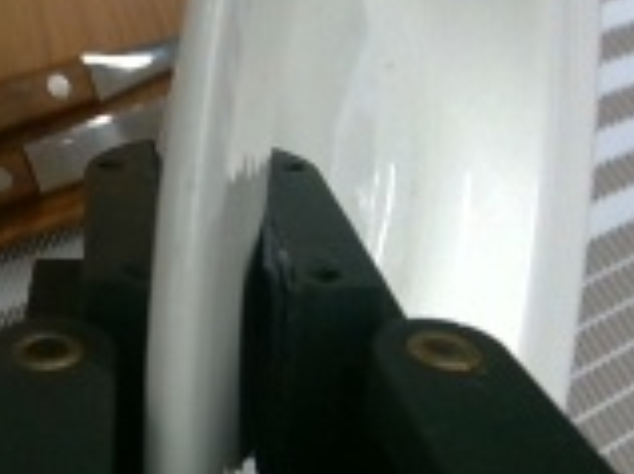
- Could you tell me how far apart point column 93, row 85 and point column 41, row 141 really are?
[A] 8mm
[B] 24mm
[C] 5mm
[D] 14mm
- [B]
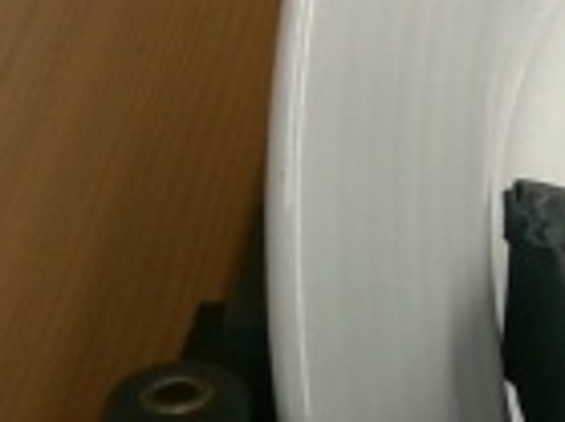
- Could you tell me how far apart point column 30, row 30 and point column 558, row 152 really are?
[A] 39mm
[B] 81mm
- [B]
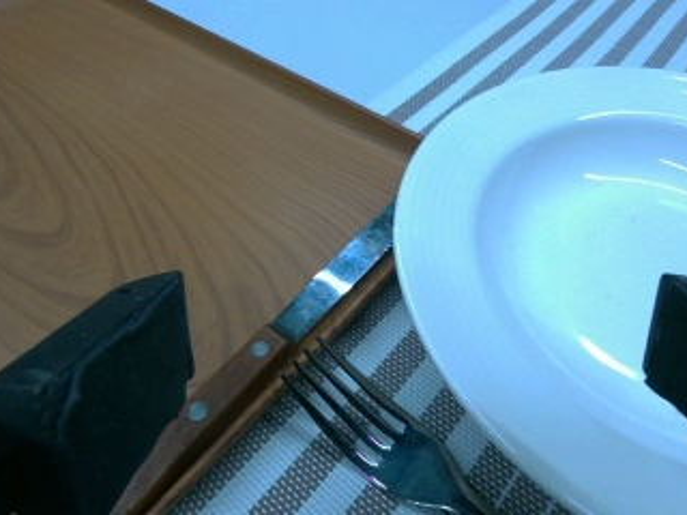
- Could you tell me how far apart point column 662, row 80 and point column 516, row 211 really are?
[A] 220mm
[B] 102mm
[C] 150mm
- [B]
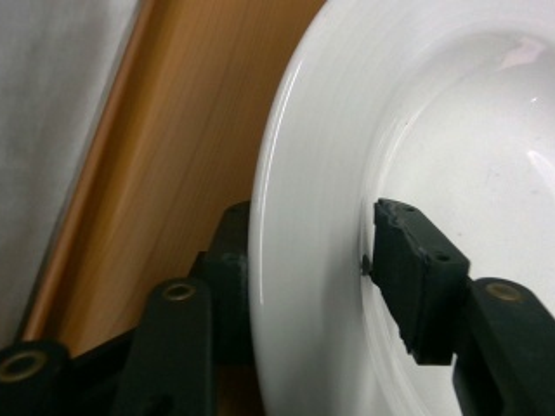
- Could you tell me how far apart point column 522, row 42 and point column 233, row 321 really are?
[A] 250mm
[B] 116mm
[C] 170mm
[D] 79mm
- [B]
